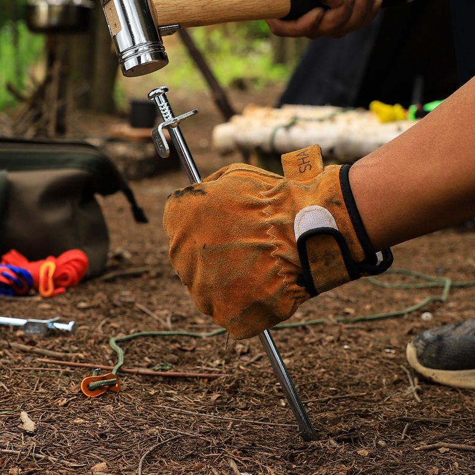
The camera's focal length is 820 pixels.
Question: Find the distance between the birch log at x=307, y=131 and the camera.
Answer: Somewhere near 60.6 in.

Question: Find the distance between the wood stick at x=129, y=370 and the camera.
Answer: Somewhere near 30.2 in.

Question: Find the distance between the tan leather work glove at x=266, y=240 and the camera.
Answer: Somewhere near 23.8 in.

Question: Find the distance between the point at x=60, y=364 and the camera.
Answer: Somewhere near 30.4 in.

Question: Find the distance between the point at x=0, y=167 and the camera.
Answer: Somewhere near 40.2 in.

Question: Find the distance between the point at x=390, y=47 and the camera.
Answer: Somewhere near 71.4 in.

